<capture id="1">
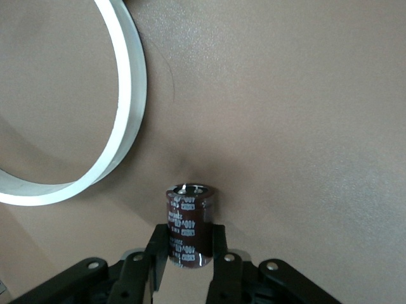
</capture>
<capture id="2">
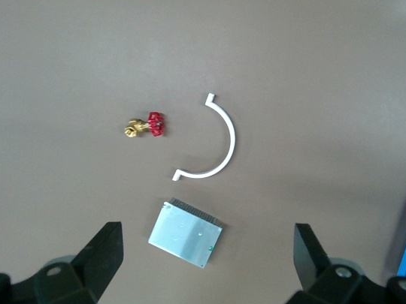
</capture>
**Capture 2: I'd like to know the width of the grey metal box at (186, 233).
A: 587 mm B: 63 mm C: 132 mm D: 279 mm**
C

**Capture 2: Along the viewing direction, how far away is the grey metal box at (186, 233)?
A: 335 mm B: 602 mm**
B

